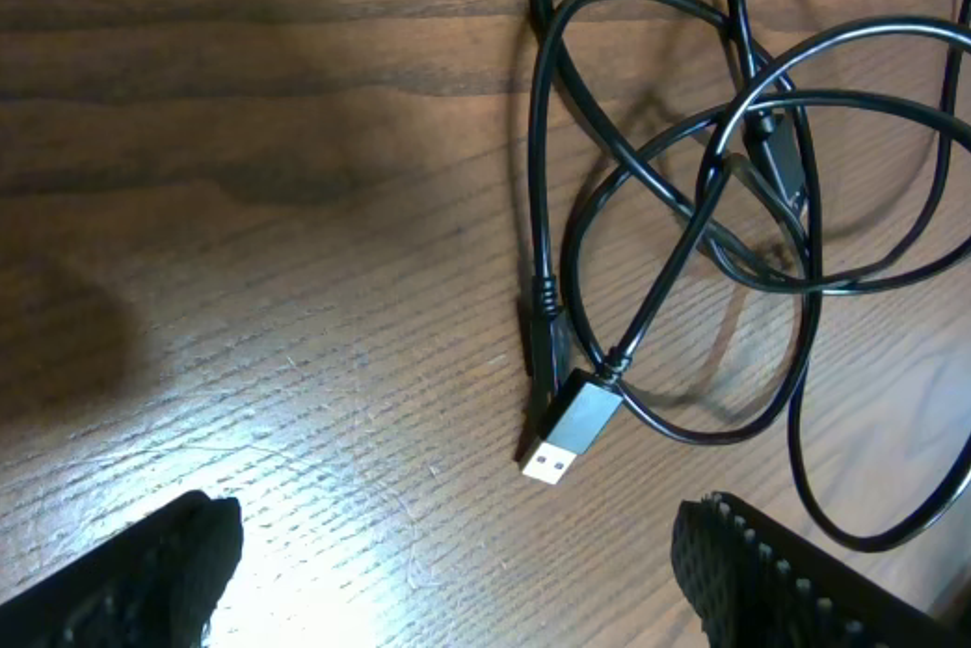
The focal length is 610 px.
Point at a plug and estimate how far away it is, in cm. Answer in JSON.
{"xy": [588, 403], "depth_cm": 16.4}
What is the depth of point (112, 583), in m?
0.066
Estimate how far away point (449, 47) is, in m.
0.141
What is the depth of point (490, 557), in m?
0.170
